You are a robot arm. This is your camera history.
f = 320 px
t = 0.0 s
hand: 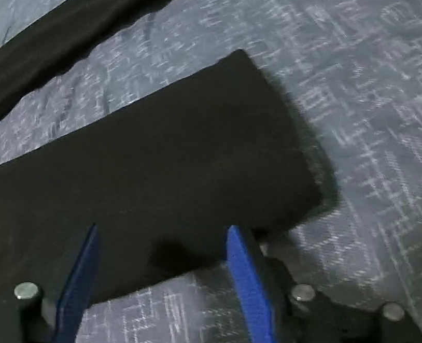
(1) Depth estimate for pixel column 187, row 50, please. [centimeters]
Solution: 24.1cm
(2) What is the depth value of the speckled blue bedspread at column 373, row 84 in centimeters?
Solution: 15.7cm
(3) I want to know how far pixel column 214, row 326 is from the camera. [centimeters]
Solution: 14.0cm
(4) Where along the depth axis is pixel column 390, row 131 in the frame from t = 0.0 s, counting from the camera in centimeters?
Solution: 14.3cm
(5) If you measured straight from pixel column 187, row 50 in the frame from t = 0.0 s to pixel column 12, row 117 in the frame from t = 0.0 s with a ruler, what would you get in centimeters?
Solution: 22.8cm
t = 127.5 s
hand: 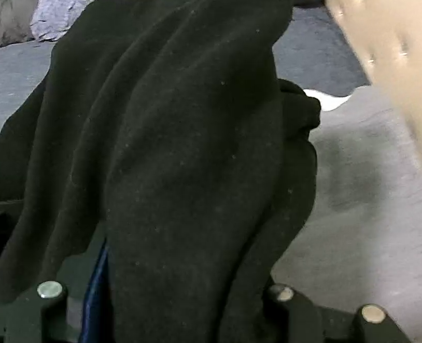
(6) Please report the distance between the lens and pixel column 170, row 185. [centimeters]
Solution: 7.9cm
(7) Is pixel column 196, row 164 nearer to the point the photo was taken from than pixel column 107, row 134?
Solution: yes
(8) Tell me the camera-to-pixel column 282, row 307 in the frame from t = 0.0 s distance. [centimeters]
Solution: 7.6cm
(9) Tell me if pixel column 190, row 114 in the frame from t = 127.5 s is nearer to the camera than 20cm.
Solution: yes
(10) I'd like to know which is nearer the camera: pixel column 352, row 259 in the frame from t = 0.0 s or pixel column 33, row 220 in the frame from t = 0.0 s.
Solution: pixel column 352, row 259 in the frame from t = 0.0 s
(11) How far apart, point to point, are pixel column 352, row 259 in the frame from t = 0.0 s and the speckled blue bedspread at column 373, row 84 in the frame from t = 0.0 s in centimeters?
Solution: 9.5cm
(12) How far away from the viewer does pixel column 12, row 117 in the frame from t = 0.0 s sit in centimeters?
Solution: 31.5cm
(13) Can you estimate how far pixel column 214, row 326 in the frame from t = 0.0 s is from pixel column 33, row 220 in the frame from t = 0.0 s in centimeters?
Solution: 16.0cm
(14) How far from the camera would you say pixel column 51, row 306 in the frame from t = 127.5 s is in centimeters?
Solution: 6.1cm
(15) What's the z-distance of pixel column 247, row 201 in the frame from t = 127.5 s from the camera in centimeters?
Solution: 7.9cm
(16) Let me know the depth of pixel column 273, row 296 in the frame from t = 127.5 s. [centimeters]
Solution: 7.6cm
